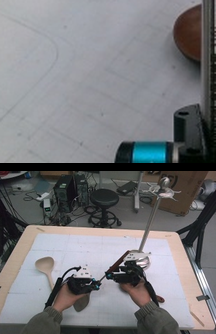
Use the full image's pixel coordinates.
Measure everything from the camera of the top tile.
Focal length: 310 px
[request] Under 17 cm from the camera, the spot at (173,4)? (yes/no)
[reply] no
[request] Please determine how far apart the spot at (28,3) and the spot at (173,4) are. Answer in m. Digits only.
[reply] 0.129
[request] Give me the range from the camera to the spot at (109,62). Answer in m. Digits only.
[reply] 0.246
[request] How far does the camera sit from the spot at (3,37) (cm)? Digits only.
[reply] 27.8
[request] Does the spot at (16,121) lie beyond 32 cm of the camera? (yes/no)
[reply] no
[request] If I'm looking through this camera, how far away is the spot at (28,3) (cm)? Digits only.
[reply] 30.4
